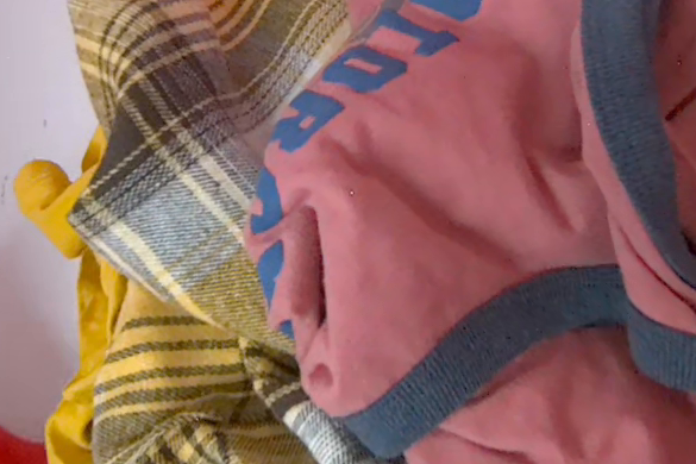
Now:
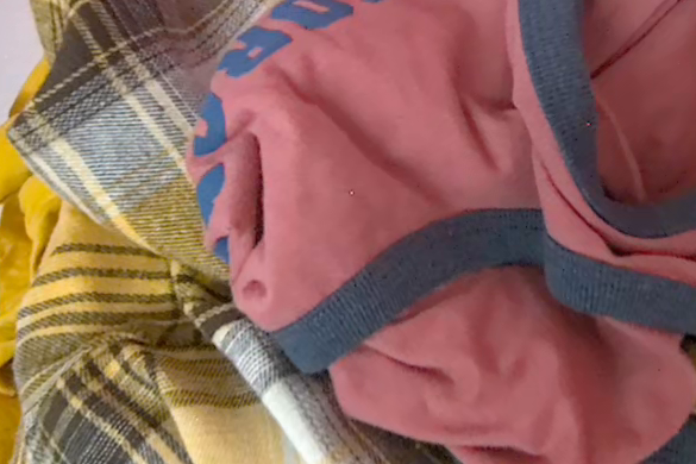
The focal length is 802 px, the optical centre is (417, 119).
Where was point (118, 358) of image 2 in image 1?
[191, 441]
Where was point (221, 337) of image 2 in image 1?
[292, 418]
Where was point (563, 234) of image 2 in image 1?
[646, 303]
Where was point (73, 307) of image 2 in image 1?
[145, 384]
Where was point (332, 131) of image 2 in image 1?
[391, 203]
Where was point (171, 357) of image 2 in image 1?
[244, 436]
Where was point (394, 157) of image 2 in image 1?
[459, 224]
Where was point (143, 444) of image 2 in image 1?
out of view
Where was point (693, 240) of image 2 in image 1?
out of view
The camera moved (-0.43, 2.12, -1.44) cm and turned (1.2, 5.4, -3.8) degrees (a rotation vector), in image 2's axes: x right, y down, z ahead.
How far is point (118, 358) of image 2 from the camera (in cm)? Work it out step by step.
Match in image 1: (191, 441)
Lens distortion: small, but non-square pixels can throw off triangulation
Depth ≈ 24.6 cm
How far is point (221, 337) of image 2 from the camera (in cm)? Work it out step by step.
Match in image 1: (292, 418)
Lens distortion: small, but non-square pixels can throw off triangulation
Depth ≈ 23.9 cm
